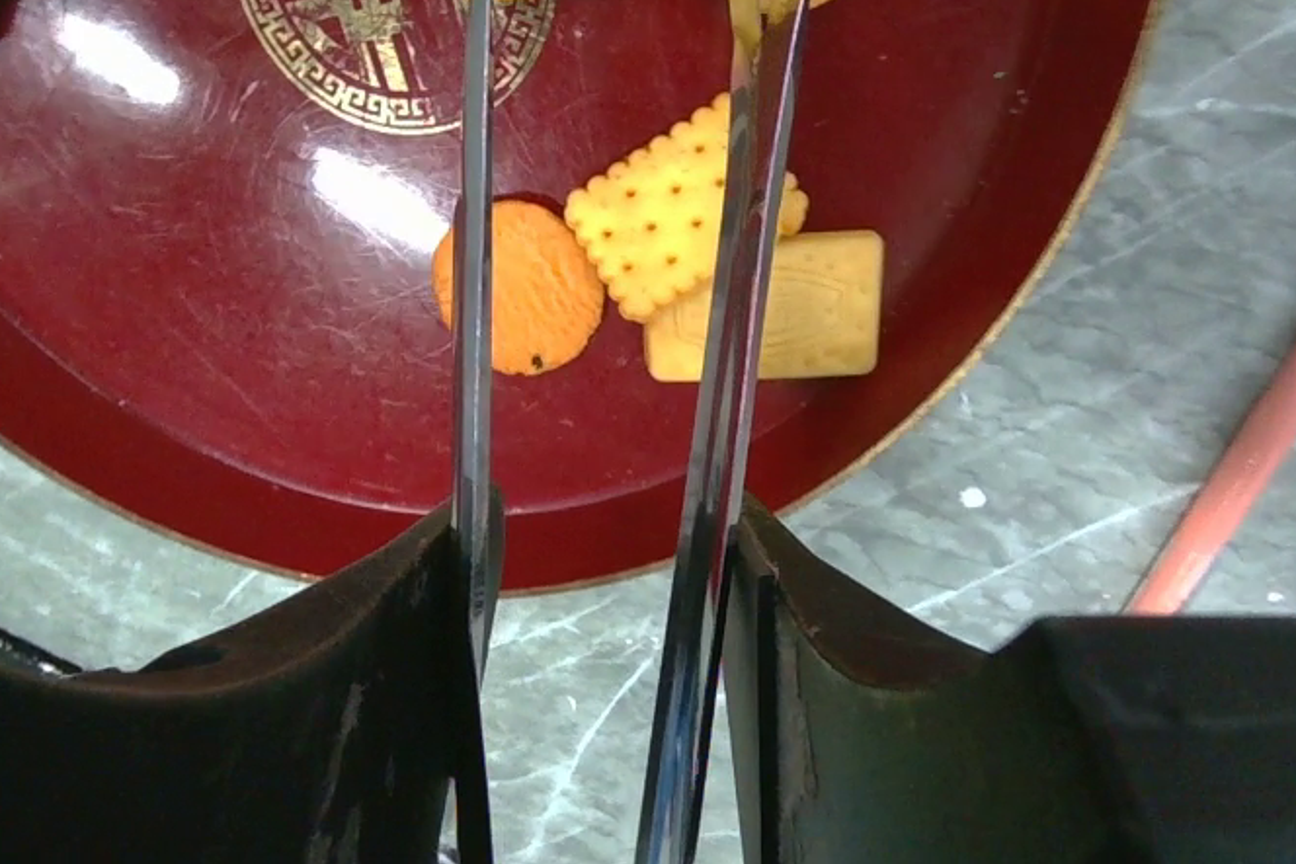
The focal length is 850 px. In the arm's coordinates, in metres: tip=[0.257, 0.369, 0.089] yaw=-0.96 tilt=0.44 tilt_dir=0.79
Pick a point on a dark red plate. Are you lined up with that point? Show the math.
Dark red plate: pixel (129, 194)
Going straight down, the gripper lands at: (641, 360)
Gap right in the image ≈ -0.125 m
Gap up in the image ≈ 0.038 m
Image right, in the arm's axes = (cos(yaw), sin(yaw)) = (cos(-0.96), sin(-0.96)) = (0.574, -0.819)
Image up, in the arm's axes = (-sin(yaw), cos(yaw)) = (0.819, 0.574)
Move = gap right · image right + gap up · image up = -0.125 · (0.574, -0.819) + 0.038 · (0.819, 0.574) = (-0.041, 0.124) m
Target = tip + move = (0.257, 0.369) + (-0.041, 0.124) = (0.216, 0.493) m
Distance to move = √((-0.041)² + 0.124²) = 0.131 m
Lined up (within 0.02 m)? 0.131 ≥ 0.02, so no
